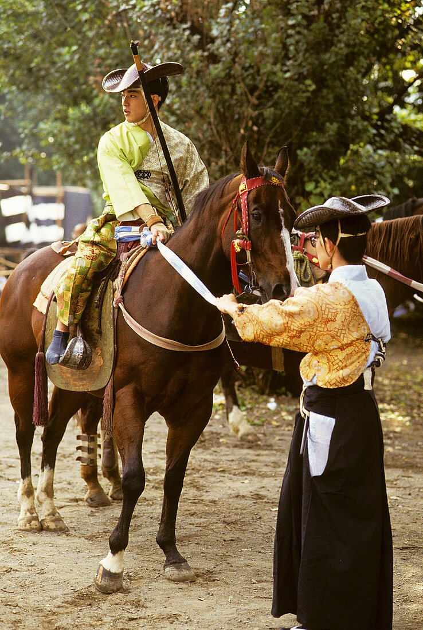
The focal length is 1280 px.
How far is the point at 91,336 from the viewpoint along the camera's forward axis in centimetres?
725

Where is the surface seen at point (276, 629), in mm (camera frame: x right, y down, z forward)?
(299, 1445, 5863)

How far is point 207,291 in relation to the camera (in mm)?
5855

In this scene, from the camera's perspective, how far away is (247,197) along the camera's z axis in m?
6.04

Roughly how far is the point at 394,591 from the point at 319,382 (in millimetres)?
2187

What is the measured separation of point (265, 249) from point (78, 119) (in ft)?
62.8

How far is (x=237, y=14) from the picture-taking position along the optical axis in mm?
15656

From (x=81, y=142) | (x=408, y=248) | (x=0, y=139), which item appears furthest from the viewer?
(x=0, y=139)

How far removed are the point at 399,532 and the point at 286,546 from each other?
3441 millimetres

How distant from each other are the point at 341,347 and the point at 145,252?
240cm

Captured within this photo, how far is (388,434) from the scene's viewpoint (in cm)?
1477

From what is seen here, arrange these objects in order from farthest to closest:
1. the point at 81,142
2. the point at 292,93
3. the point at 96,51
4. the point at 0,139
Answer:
the point at 0,139
the point at 81,142
the point at 96,51
the point at 292,93

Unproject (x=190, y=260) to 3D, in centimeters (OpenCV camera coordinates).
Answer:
(-11, -29, 670)

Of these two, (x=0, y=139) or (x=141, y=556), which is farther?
(x=0, y=139)

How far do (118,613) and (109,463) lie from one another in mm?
3764

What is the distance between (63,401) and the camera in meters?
8.66

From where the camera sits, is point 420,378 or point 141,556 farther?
point 420,378

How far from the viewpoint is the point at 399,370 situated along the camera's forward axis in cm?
2467

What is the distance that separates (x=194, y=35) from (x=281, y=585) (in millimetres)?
12240

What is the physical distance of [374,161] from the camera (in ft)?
56.0

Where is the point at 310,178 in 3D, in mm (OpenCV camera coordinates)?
(1289, -1775, 16641)

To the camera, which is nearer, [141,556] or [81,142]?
[141,556]

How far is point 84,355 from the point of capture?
703 centimetres
